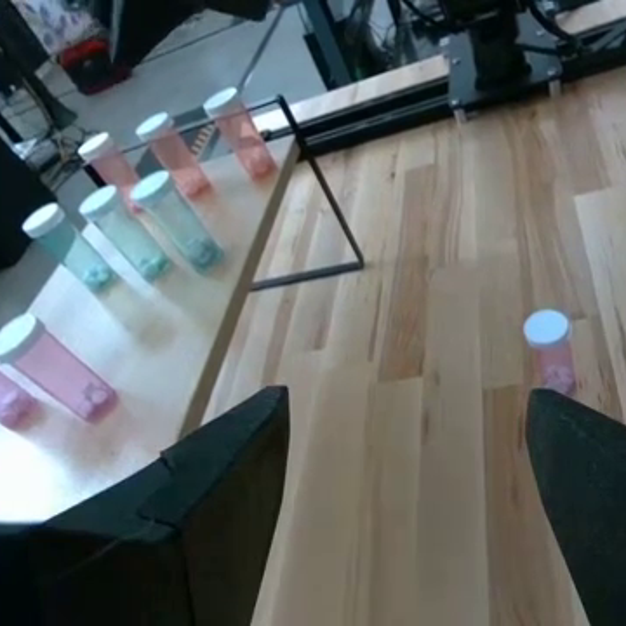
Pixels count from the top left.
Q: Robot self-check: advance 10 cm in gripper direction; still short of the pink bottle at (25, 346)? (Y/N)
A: Y
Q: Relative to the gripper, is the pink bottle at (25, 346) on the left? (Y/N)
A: Y
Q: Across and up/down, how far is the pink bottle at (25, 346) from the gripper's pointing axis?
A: left 17.9 cm, down 5.2 cm
